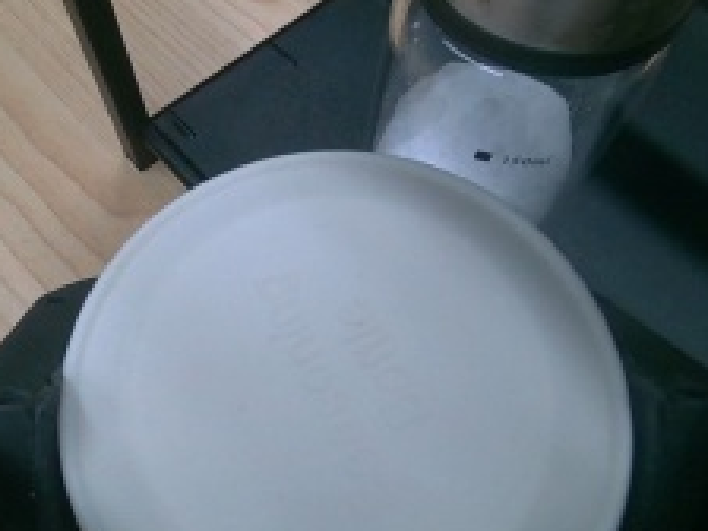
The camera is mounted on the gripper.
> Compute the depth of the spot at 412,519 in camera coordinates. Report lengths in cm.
6.9 centimeters
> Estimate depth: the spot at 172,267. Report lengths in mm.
79 millimeters
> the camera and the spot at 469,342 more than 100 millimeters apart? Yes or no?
no
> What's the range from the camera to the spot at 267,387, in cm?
7.4 centimeters
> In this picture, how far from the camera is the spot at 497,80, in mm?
136 millimeters
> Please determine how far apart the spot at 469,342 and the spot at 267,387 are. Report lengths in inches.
0.9 inches
